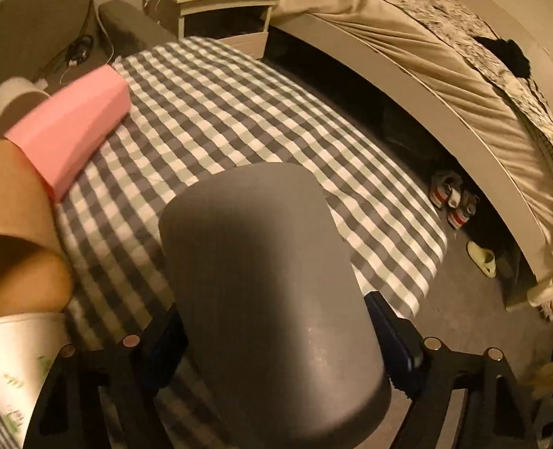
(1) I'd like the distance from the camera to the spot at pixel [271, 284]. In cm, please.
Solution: about 7.1 centimeters
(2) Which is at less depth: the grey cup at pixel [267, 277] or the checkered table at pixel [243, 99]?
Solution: the grey cup
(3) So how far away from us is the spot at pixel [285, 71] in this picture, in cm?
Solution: about 111.4 centimeters
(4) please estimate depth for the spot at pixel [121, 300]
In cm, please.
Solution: about 11.4 centimeters
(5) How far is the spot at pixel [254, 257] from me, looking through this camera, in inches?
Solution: about 2.9 inches
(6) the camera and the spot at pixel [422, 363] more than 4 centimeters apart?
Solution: yes
